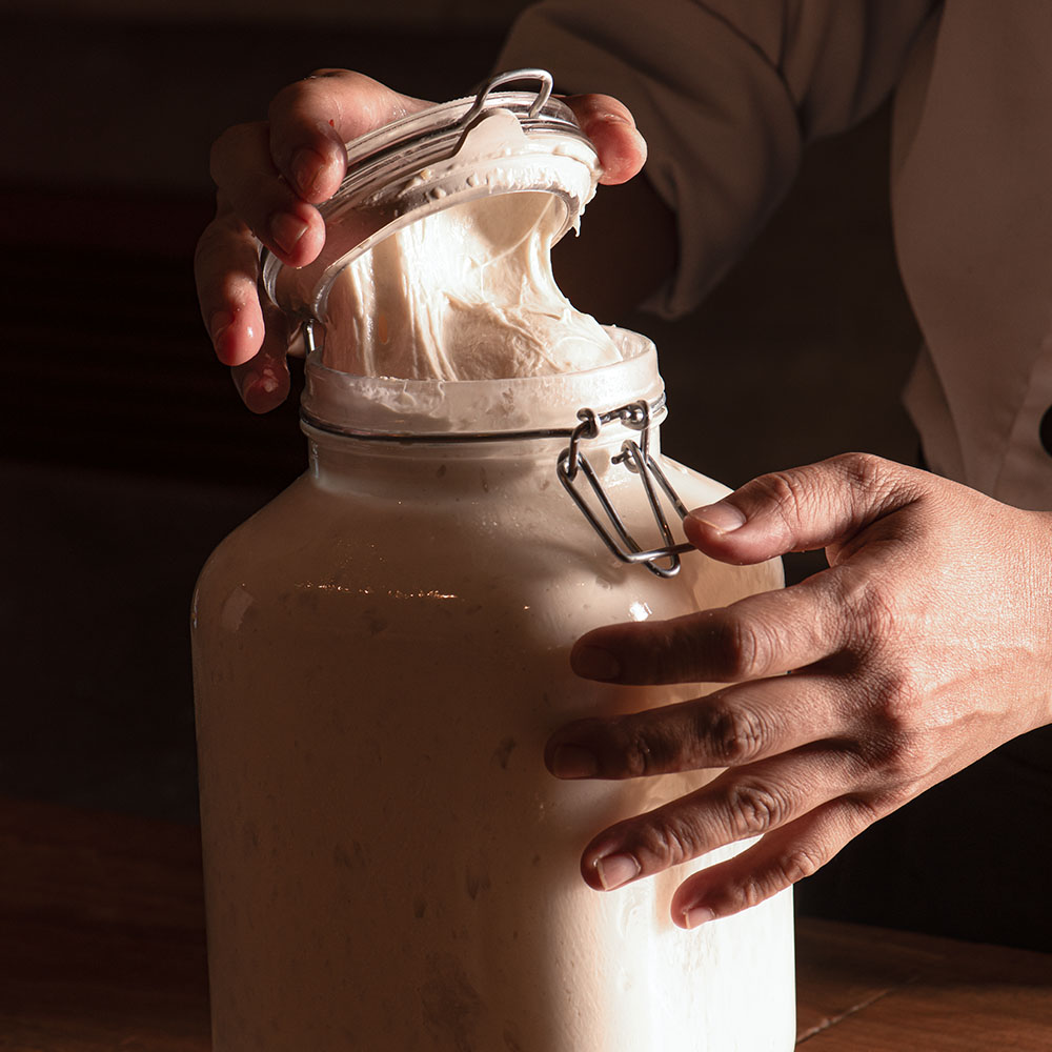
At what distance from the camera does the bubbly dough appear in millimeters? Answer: 631
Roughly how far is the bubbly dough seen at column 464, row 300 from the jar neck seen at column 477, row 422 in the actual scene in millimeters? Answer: 50
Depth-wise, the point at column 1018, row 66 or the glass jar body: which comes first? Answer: glass jar body
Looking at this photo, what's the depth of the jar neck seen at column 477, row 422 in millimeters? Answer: 597
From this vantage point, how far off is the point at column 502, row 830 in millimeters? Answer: 588
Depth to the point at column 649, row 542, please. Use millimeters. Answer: 604
